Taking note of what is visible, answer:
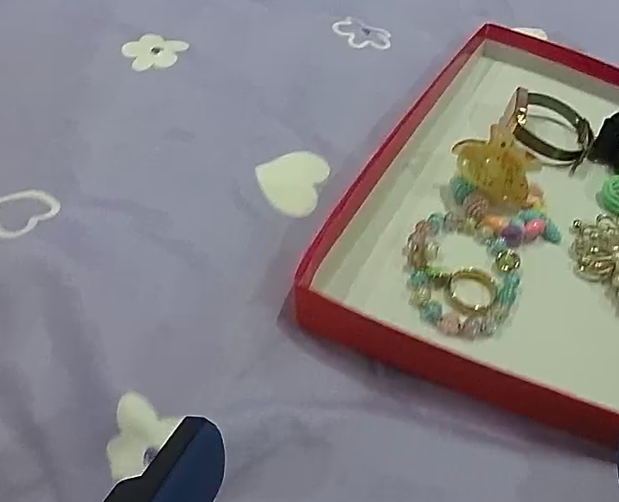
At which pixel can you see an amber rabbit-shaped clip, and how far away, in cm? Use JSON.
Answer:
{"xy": [498, 165], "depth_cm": 24.9}

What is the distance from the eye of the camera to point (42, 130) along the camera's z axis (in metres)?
0.276

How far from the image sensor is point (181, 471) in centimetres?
9.4

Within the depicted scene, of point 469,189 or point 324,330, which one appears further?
point 469,189

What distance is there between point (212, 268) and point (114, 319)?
48 millimetres

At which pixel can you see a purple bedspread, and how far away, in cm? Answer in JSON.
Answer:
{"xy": [118, 247], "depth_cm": 22.8}

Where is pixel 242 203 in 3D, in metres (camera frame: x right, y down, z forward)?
(-0.032, -0.022, 0.252)

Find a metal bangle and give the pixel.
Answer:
(554, 135)

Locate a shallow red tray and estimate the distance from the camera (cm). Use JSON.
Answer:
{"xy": [351, 221], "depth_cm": 24.1}

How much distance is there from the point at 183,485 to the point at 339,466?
0.088m

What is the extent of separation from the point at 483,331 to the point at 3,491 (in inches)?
8.14

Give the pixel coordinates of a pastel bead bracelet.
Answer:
[463,273]

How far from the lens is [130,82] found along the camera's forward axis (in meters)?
0.304

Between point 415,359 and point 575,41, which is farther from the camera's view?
point 575,41

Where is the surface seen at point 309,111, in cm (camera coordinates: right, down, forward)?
(-0.2, -7.9, 29.8)

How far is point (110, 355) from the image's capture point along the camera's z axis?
19.3cm

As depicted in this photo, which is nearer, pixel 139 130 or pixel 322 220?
pixel 322 220

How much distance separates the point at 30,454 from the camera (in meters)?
0.170

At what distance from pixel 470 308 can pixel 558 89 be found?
0.742 ft

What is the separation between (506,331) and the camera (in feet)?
0.713

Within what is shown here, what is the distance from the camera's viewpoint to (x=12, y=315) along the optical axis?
20.1 cm

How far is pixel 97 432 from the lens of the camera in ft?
0.574
